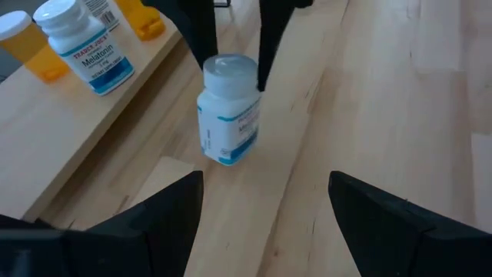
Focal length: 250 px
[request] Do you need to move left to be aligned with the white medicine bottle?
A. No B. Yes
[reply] B.
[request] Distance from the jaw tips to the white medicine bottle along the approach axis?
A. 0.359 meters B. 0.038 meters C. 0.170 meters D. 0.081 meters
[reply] D.
